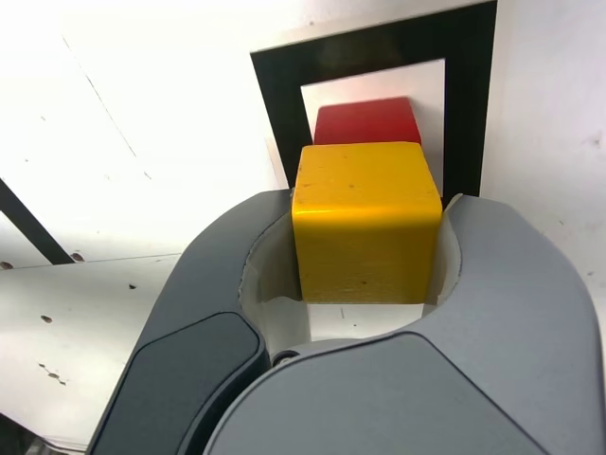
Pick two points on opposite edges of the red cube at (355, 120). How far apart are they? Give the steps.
Physical size ≈ 4.2 cm
Edge pixels: (316, 120), (416, 120)
Size in the image = 416 − 316 = 100 px
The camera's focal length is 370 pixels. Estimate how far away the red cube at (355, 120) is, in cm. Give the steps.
Depth = focal length × physical size / size in the image = 370 × 4.2 / 100 = 15.5 cm
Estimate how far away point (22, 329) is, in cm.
33.4
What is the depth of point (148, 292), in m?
0.276
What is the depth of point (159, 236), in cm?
23.5
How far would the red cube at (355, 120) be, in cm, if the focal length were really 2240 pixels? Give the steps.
Depth = focal length × physical size / size in the image = 2240 × 4.2 / 100 = 94.1 cm
